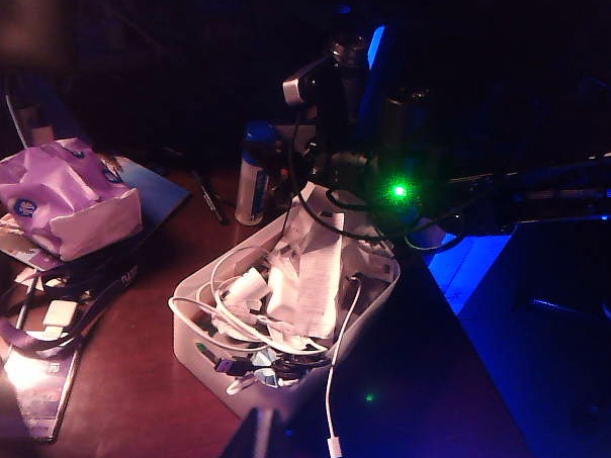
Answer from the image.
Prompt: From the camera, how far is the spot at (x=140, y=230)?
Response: 562 millimeters.

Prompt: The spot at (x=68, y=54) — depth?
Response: 557 millimeters.

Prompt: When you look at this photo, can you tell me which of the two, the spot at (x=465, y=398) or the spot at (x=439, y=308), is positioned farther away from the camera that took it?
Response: The spot at (x=439, y=308).

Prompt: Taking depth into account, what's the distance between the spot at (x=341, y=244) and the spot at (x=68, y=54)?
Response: 399 millimeters.

